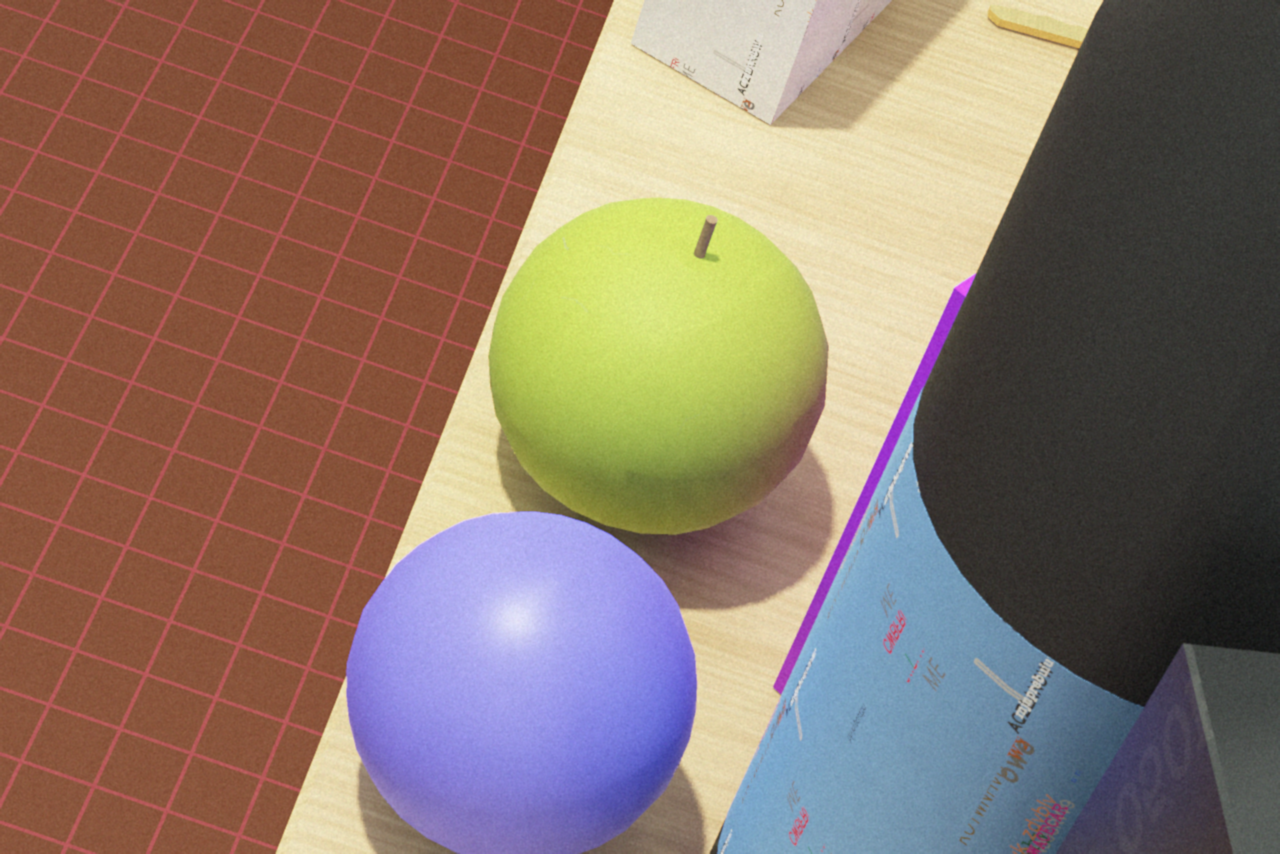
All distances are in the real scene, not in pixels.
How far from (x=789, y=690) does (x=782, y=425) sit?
0.365ft

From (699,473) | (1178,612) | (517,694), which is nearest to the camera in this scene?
(1178,612)

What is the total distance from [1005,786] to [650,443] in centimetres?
16.5

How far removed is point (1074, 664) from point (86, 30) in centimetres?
179.8

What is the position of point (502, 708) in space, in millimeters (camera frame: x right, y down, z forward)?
(-25, 50, 529)

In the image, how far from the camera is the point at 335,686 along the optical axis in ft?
5.879

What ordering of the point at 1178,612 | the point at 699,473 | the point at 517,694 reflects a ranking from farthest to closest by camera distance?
the point at 699,473 > the point at 517,694 > the point at 1178,612

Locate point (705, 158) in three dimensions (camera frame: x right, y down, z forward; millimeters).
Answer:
(16, -67, 732)

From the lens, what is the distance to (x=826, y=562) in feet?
2.132

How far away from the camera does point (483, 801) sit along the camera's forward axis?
535 millimetres

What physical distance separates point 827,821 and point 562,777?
6.5 cm

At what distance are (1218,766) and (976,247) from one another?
0.371 meters

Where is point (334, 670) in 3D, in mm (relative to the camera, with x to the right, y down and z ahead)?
(-186, 148, 1800)

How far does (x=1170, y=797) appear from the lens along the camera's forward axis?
386 mm

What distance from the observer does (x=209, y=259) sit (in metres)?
2.011

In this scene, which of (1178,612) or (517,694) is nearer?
(1178,612)

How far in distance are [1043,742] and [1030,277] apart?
74 millimetres

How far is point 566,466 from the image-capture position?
608 mm

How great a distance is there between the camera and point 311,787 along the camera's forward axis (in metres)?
0.576

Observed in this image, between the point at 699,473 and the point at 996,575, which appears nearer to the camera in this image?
the point at 996,575

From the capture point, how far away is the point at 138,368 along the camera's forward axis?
192.7cm

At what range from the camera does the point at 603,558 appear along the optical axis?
1.794ft

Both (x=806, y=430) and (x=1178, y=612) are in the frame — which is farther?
(x=806, y=430)
